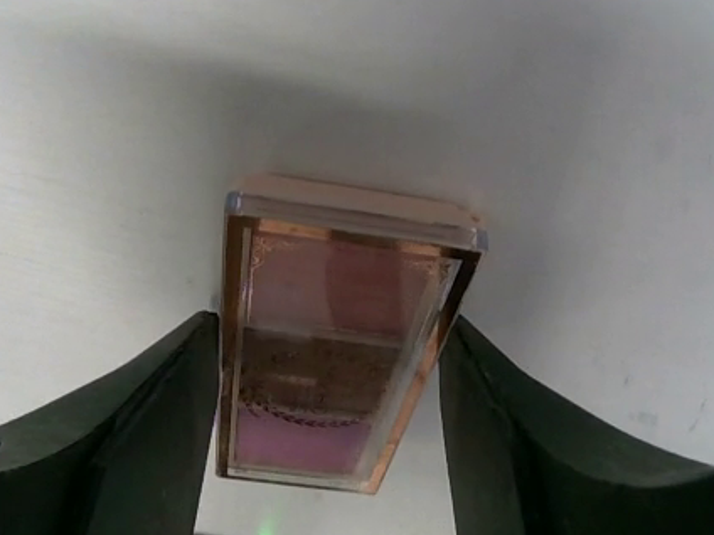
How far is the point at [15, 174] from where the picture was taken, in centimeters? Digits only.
12.4

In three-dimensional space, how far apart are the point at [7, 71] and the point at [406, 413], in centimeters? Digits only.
10.9

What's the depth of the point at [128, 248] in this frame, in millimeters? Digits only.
136

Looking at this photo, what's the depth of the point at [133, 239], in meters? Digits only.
0.134

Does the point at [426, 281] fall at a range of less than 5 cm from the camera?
no

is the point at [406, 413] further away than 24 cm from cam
no

